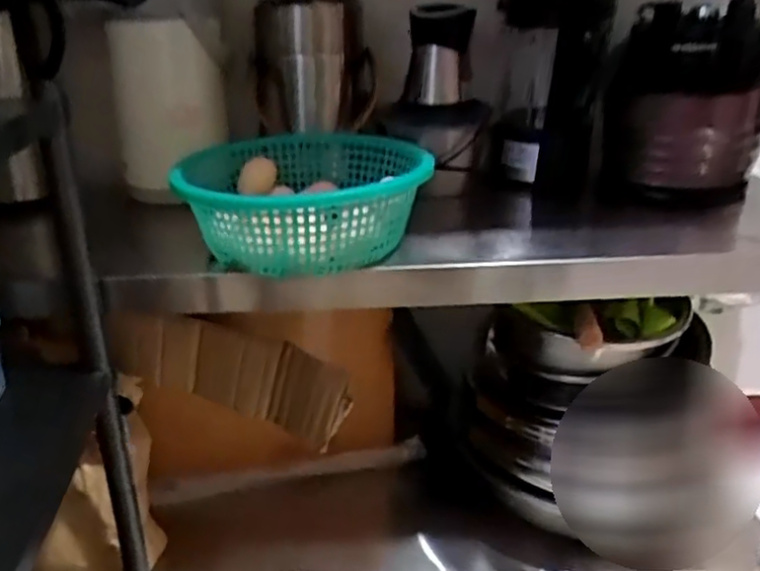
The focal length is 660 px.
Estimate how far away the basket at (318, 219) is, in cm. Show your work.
Edge pixels: (168, 183), (434, 174)
True span ~ 30.5 cm
Apparent span = sqrt((434 - 168)**2 + (183 - 174)**2) = 266 px
Depth = focal length * true span / apparent span = 660 * 30.5 / 266 = 75.7 cm
